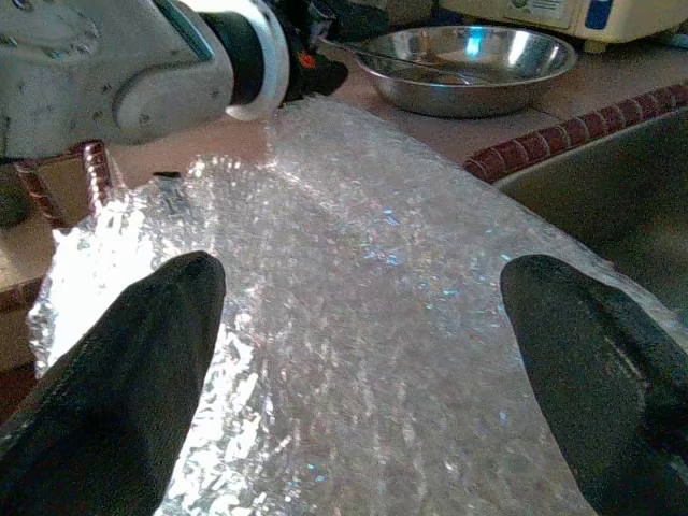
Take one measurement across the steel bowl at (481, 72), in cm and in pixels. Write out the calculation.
Real size: about 14.2 cm
Edge pixels: (366, 72), (567, 72)
Apparent size = 567 - 366 = 201 px
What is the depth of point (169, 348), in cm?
7.1
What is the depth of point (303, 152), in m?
0.212
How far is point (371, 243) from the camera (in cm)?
16.0
